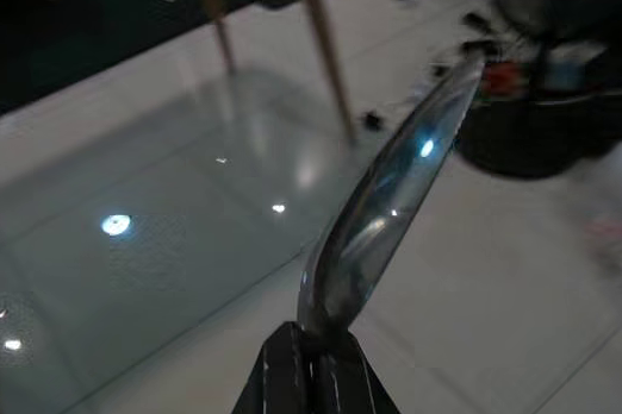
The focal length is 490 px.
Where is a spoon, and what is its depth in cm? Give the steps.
Location: (389, 213)
Edge pixels: (362, 176), (418, 207)
Apparent span = √((418 − 362)² + (207 − 176)²) = 64 px
Actual span ≈ 1.5 cm
Distance = focal length × actual span / apparent span = 490 × 1.5 / 64 = 11.5 cm
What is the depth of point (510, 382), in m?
0.84
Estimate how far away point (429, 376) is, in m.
0.87
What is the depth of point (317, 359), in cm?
9.0
